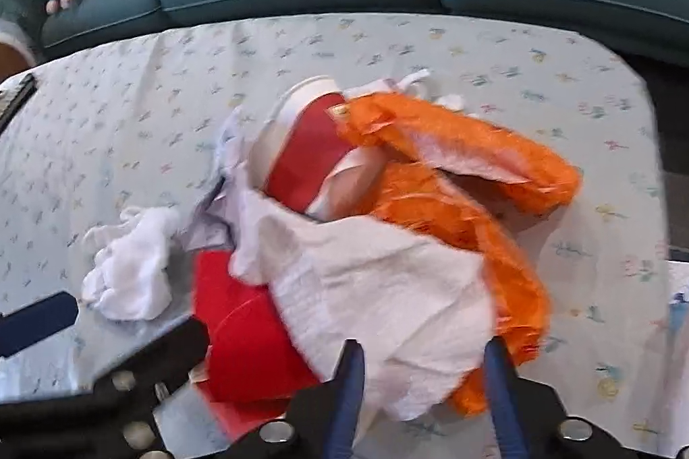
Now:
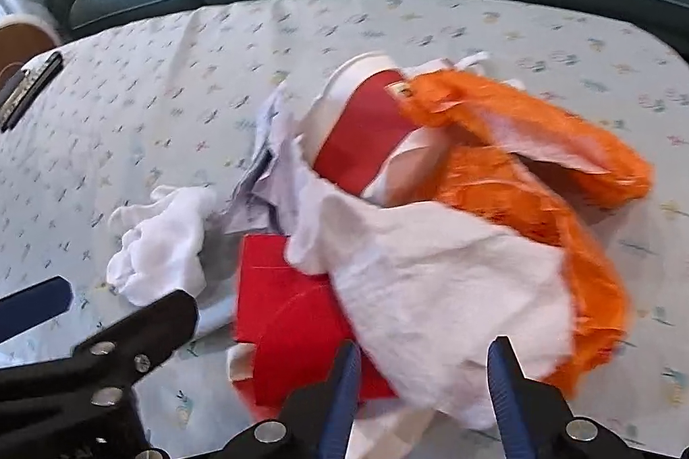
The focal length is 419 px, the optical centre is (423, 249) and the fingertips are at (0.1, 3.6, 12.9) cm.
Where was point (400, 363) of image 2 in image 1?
[326, 360]
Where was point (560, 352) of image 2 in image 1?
[482, 350]
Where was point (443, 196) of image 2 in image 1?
[378, 209]
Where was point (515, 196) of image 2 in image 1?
[438, 208]
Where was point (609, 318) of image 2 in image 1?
[528, 317]
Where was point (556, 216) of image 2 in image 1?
[476, 225]
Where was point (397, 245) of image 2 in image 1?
[329, 257]
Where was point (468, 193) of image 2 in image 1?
[396, 207]
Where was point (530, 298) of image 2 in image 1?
[452, 301]
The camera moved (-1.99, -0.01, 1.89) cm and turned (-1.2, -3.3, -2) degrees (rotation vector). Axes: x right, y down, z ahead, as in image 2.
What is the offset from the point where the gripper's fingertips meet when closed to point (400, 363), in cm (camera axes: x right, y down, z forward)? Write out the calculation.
In image 1: (326, 360)
Lens distortion: too large to triangulate
Estimated depth ≈ 12.9 cm
Right of the camera = (x - centre x) × depth / focal length = (400 - 423) × 12.9 / 419 = -0.7 cm
Down from the camera = (y - centre y) × depth / focal length = (363 - 249) × 12.9 / 419 = 3.5 cm
Offset = (right, down, depth) - fingertips = (-0.7, 3.5, 12.9) - (0.1, 3.6, 12.9) = (-0.8, -0.1, 0.0) cm
Would the fingertips close on that exact spot? yes
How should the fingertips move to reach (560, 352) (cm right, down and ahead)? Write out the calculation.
In image 1: (482, 350)
Lens distortion: too large to triangulate
Estimated depth ≈ 15.8 cm
Right of the camera ≈ 5.5 cm
Down from the camera ≈ 4.1 cm
Offset = (right, down, depth) - fingertips = (5.5, 4.1, 15.8) - (0.1, 3.6, 12.9) = (5.4, 0.5, 2.9) cm
Would the fingertips close on that exact spot? no
